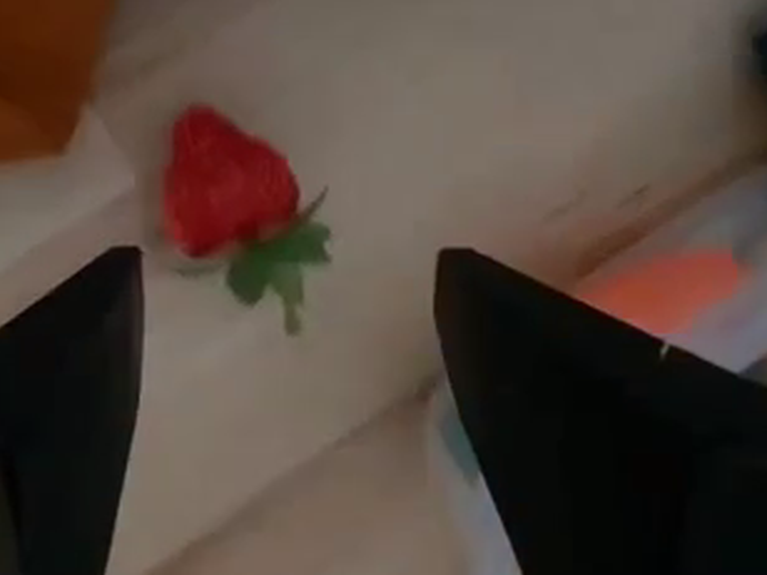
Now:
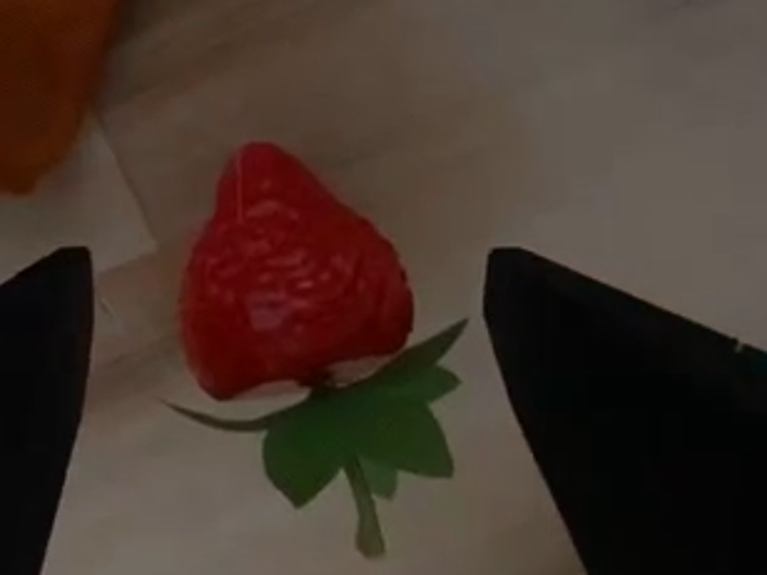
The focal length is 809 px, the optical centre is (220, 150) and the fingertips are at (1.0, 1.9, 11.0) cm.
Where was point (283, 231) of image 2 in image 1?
[218, 156]
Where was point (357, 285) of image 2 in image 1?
[265, 181]
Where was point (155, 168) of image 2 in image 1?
[130, 132]
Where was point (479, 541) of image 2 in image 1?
[360, 320]
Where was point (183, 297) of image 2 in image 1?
[165, 202]
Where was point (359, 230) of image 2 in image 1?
[263, 150]
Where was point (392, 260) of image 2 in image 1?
[283, 165]
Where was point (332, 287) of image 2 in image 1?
[252, 184]
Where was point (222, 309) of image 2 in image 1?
[191, 206]
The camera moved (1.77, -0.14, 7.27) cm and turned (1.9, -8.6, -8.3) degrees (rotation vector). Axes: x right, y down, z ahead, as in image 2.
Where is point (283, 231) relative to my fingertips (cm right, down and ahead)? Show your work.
Match in image 1: (218, 156)
Lens distortion: small
Corrected for the turn = (218, 156) rotated by (-1.9, 8.6, 8.3) degrees = (337, 192)
Shift in x = 337 − 283 = 54 px
Pixels from centre = 337 − 220 = 117 px
Depth = (focal length × move right − pixels from centre × move ahead) ÷ shift = (809 × 1.77 − 117 × 7.27) ÷ 54 = (1431.93 − 850.59) ÷ 54 = 581.34 ÷ 54 = 10.8 cm
Right of the camera = (x − centre x) × depth ÷ focal length = (283 − 220) × 10.8 ÷ 809 = 0.8 cm
Down from the camera = (y − centre y) × depth ÷ focal length = (231 − 150) × 10.8 ÷ 809 = 1.1 cm
Offset = (right, down, depth) − fingertips = (0.8, 1.1, 10.8) − (1.0, 1.9, 11.0) = (-0.2, -0.8, -0.2) cm
Would closing now pinch that exact spot? yes
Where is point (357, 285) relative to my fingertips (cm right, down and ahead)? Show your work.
Match in image 1: (265, 181)
Lens distortion: small
Corrected for the turn = (265, 181) rotated by (-1.9, 8.6, 8.3) degrees = (381, 224)
Shift in y = 224 − 285 = -61 px
Pixels from centre = 224 − 150 = 74 px
Depth = (focal length × move down − pixels from centre × move ahead) ÷ shift = (809 × (-0.14) − 74 × 7.27) ÷ (-61) = (-113.26 − 537.98) ÷ (-61) = -651.24 ÷ (-61) = 10.7 cm
Right of the camera = (x − centre x) × depth ÷ focal length = (357 − 220) × 10.7 ÷ 809 = 1.8 cm
Down from the camera = (y − centre y) × depth ÷ focal length = (285 − 150) × 10.7 ÷ 809 = 1.8 cm
Offset = (right, down, depth) − fingertips = (1.8, 1.8, 10.7) − (1.0, 1.9, 11.0) = (0.8, -0.1, -0.3) cm
Would closing now pinch that exact spot? yes
